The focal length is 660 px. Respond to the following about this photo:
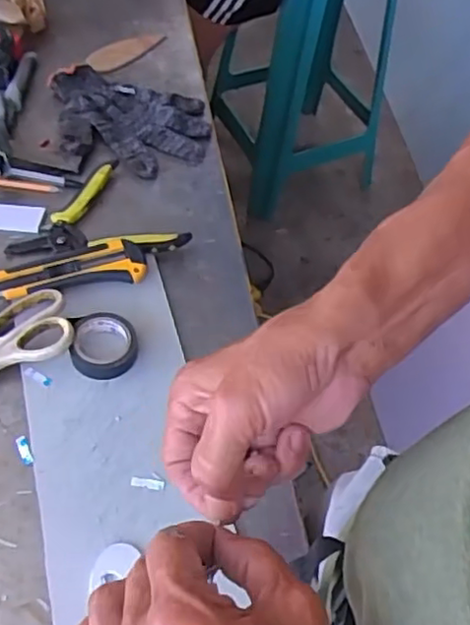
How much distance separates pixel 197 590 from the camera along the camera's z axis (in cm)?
24.2

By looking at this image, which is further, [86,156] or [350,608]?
[86,156]

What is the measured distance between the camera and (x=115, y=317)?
572 mm

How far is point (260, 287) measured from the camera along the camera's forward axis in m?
1.587

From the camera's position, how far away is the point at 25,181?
0.676 m

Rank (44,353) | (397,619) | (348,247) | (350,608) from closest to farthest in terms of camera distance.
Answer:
1. (397,619)
2. (350,608)
3. (44,353)
4. (348,247)

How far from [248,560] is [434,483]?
0.088m

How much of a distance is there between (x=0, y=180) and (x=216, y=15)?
0.760 m

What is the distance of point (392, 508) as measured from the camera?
0.301m

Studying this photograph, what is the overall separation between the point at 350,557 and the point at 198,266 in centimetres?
37.9

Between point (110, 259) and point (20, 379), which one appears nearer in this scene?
point (20, 379)

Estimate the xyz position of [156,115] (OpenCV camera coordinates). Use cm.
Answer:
(-9.1, -22.6, 76.2)

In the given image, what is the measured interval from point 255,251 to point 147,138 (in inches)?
36.48

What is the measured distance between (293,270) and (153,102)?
928 millimetres

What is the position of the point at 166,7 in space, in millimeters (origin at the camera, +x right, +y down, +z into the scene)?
(-96, -423, 926)

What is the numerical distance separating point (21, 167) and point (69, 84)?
140 mm

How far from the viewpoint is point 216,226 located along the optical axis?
675mm

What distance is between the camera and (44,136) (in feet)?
2.364

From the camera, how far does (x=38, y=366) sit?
0.551 metres

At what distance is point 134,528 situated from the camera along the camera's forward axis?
0.479 meters

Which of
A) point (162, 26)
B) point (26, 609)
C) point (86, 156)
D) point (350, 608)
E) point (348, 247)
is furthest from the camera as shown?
point (348, 247)

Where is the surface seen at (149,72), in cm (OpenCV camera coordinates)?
(-10.5, -29.3, 81.0)
